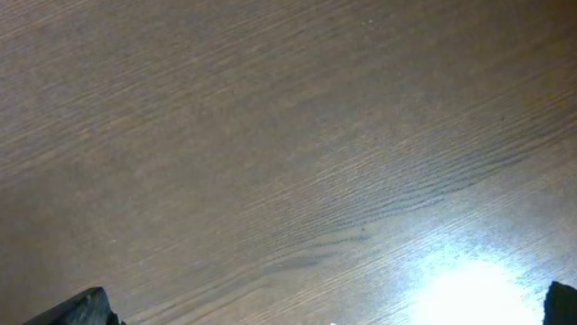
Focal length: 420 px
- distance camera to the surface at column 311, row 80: 14.0 inches.
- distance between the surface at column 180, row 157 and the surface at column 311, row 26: 6.1 inches.
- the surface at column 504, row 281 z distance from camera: 15.0 inches.
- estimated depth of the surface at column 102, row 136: 13.8 inches.
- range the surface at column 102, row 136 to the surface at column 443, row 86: 11.6 inches.
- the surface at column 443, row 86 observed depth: 14.2 inches.
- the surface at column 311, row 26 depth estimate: 13.8 inches.
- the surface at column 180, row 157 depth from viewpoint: 13.9 inches.
